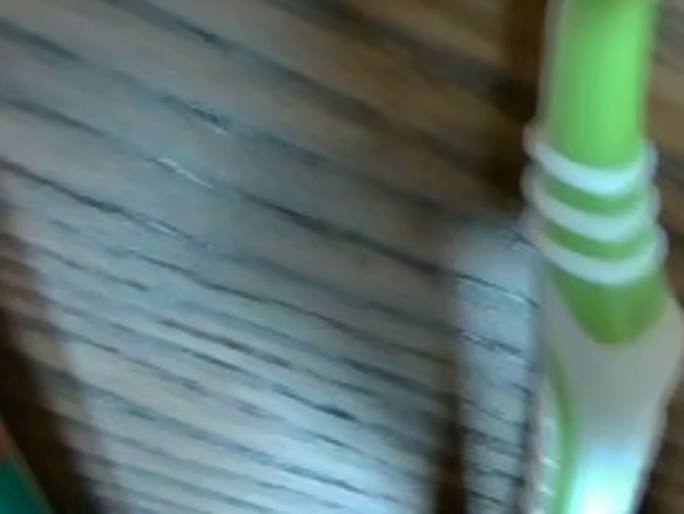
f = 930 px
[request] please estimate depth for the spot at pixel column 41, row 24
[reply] 0.069 meters
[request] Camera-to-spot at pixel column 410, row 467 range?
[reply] 0.090 meters
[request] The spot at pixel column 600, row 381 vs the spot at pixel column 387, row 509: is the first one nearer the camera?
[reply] Yep
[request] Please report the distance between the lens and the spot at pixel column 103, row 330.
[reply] 0.086 meters
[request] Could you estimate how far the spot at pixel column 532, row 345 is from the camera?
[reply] 0.079 meters
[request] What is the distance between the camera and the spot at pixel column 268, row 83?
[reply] 0.068 meters
